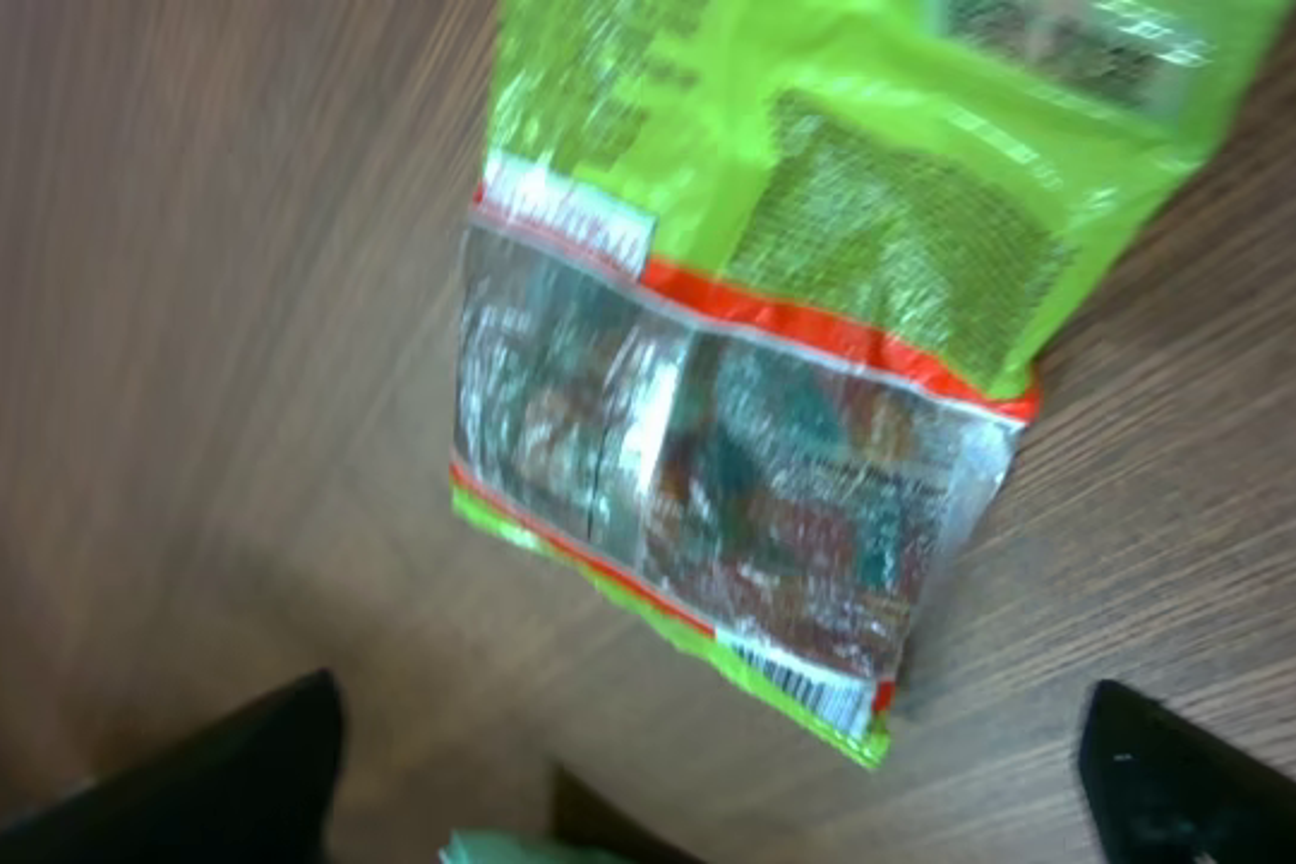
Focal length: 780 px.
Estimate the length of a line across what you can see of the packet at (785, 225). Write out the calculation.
True span ≈ 12.7 cm
Edge pixels: (497, 67), (1030, 359)
Apparent span = √((1030 − 497)² + (359 − 67)²) = 608 px
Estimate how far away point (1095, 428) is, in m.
0.16
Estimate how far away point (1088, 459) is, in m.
0.16
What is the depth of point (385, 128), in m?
0.22
